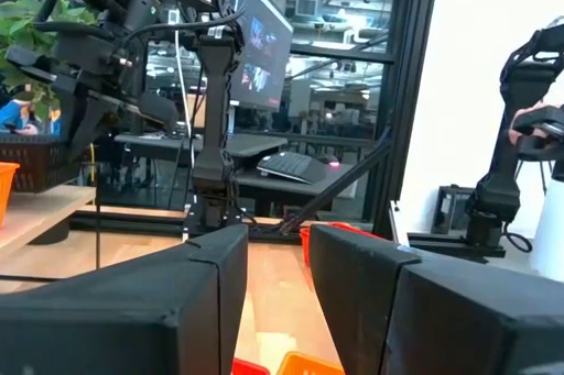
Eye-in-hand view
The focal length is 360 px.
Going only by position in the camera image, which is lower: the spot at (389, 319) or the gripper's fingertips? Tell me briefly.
In the camera image, the spot at (389, 319) appears lower than the gripper's fingertips.
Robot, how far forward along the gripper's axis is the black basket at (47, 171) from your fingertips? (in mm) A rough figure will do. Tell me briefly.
About 260 mm, forward only.
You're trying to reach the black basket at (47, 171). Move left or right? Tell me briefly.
Left, I think.
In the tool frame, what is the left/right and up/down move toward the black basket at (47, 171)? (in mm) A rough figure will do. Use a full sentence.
Move the gripper 223 mm to the left and 64 mm down.
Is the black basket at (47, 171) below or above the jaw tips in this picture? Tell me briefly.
The black basket at (47, 171) appears above the jaw tips in the picture.
